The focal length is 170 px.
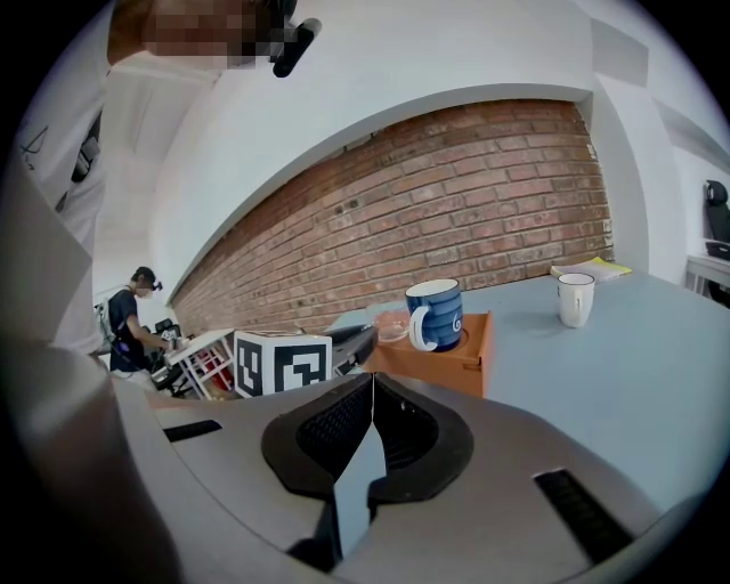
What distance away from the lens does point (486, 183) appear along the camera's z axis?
469mm

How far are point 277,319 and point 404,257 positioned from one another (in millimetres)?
862

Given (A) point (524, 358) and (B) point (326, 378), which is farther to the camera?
(A) point (524, 358)

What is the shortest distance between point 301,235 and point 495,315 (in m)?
0.823

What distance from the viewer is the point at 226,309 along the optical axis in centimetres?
123.3

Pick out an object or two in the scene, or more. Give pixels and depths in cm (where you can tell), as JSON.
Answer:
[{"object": "white mug", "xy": [577, 299]}, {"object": "tray", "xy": [439, 358], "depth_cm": 22.0}, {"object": "blue mug", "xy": [437, 314], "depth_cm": 20.7}]

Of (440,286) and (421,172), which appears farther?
(421,172)

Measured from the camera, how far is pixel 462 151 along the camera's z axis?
0.458m

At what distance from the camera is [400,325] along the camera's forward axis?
1.055 ft

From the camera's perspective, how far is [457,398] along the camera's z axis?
7.4cm

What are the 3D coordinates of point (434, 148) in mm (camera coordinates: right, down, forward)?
(215, -508, 487)

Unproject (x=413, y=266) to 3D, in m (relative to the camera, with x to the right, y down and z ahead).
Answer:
(0.154, -0.100, 0.642)

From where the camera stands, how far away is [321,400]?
0.073 m

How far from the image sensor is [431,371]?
236mm

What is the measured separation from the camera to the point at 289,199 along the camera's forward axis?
0.726 m

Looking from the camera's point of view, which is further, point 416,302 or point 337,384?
point 416,302

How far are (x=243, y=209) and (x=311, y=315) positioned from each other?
0.679 meters

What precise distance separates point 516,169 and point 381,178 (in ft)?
1.607
